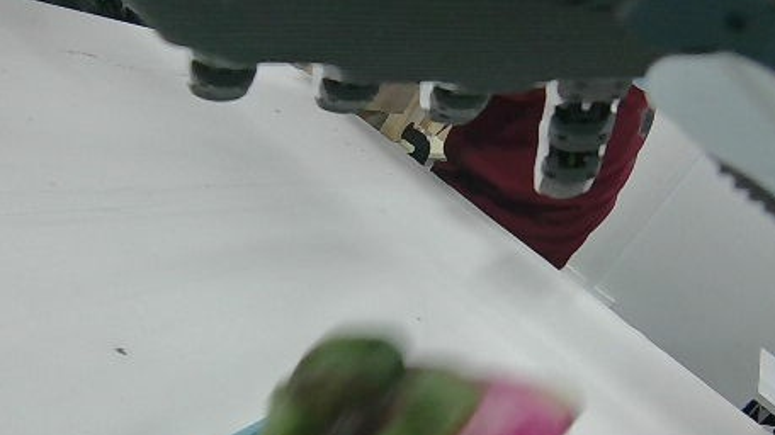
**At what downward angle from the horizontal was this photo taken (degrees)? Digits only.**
16

